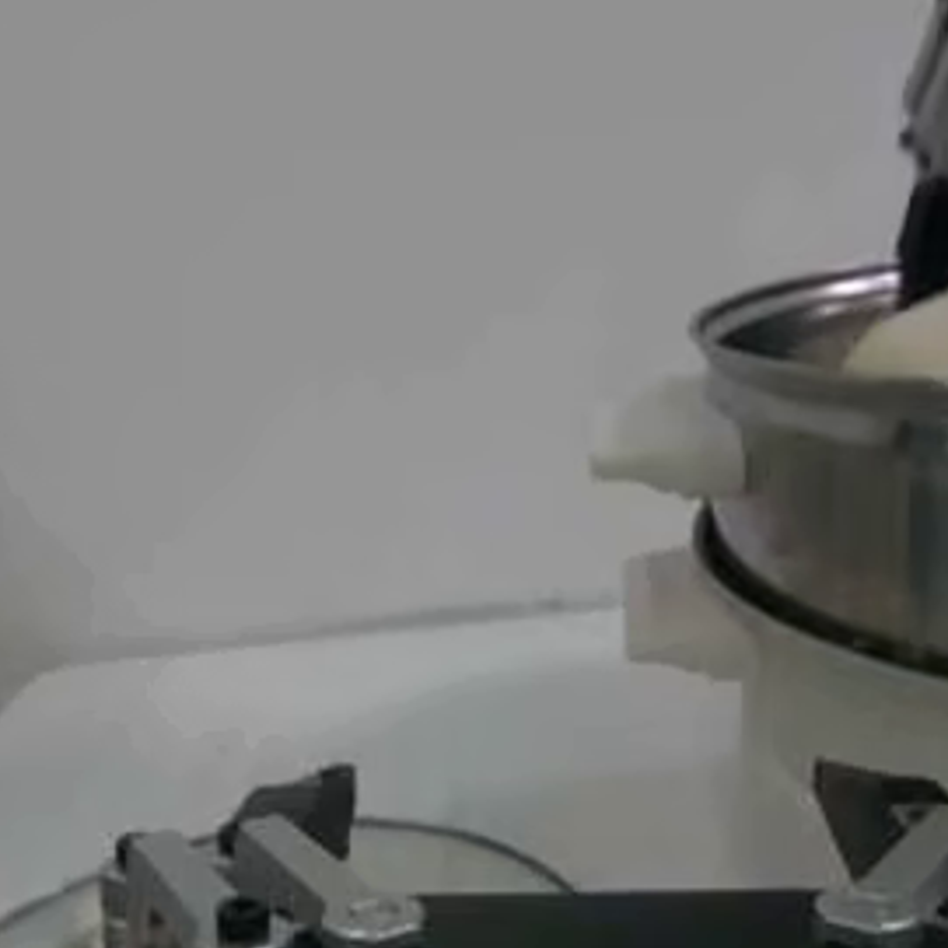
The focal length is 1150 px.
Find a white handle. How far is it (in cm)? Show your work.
Pixel: (669, 442)
Endpoints: (596, 437), (739, 437)
Span in the image = 739 - 596 = 143 px
Physical span: about 4.5 cm
Distance = focal length * physical span / span in the image = 1150 * 4.5 / 143 = 36.2 cm
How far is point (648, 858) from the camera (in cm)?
47.5
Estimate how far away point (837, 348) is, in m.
0.46
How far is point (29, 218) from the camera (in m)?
0.67
